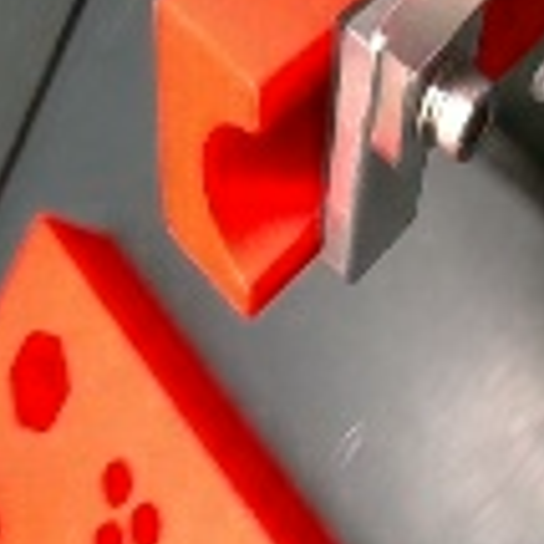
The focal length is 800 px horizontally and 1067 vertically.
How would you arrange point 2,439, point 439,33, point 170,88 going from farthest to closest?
point 2,439, point 170,88, point 439,33

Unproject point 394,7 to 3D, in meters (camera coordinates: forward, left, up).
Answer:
(0.115, -0.017, 0.028)

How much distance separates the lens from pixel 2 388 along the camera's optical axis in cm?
36.8

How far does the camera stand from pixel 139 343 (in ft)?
1.119

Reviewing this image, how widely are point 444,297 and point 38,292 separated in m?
0.181

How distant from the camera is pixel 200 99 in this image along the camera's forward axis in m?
0.126

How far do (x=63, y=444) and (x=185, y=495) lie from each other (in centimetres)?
6.7

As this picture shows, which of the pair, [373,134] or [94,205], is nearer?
[373,134]

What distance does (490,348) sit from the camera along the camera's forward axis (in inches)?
12.23

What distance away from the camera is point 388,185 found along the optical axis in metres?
0.136

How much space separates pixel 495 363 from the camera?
30.9 centimetres

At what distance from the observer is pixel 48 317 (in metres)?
0.357

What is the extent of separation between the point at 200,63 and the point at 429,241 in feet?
0.716

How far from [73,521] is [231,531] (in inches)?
3.17

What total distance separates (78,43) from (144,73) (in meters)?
0.050

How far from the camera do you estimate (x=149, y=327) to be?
35.8 centimetres

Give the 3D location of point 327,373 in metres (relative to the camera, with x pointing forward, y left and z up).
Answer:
(0.343, -0.024, -0.033)

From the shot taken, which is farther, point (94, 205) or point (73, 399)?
point (94, 205)

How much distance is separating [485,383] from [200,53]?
219 millimetres

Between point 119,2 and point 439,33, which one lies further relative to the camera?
point 119,2

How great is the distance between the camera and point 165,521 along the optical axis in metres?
0.316

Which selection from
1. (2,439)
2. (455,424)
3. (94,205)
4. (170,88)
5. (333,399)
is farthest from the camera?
(94,205)

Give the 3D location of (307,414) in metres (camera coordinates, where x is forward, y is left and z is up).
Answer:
(0.345, -0.015, -0.047)
